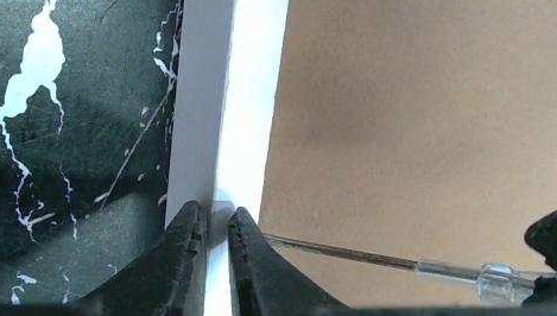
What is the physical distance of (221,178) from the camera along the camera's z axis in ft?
0.469

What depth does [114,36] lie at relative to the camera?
0.443 feet

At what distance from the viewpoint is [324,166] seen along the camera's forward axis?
18.0 cm

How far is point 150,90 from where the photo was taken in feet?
0.483

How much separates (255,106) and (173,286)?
7.1cm

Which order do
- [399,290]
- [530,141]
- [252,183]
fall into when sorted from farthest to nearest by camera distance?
1. [530,141]
2. [399,290]
3. [252,183]

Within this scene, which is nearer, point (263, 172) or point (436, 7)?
point (263, 172)

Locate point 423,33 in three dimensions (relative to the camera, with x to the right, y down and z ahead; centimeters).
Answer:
(5.2, -4.5, 19.3)

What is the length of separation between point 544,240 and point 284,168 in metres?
0.075

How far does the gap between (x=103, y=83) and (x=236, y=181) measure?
0.152ft

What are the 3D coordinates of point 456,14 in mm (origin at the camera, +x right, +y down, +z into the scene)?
(67, -55, 203)

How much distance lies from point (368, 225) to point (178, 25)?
0.361 ft

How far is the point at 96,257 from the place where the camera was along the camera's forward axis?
0.151 metres

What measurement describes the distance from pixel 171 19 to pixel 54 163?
52mm

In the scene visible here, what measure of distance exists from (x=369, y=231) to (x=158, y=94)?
10.6cm

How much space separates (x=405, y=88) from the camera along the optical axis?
0.196m

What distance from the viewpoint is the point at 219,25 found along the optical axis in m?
0.134

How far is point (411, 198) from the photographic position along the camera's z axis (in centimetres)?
22.4

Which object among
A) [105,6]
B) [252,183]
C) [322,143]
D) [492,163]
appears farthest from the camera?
[492,163]

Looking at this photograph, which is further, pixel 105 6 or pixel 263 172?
pixel 263 172

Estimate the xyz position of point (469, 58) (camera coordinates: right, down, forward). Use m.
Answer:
(0.078, -0.041, 0.219)

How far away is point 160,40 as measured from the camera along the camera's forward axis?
0.476 ft

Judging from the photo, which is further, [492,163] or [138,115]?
[492,163]
